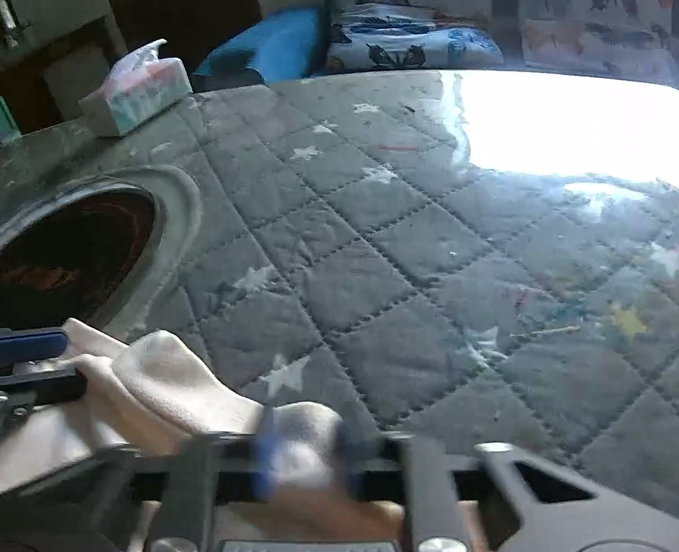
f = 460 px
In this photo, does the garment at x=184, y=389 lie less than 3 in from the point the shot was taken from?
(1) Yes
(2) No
2

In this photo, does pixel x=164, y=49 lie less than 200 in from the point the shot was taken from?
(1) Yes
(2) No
1

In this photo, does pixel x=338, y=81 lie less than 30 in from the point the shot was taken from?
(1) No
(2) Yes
2

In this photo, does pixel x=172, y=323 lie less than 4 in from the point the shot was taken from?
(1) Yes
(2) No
2

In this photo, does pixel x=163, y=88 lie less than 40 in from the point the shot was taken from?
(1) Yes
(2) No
1

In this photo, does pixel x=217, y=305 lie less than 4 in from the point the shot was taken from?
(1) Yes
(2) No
2

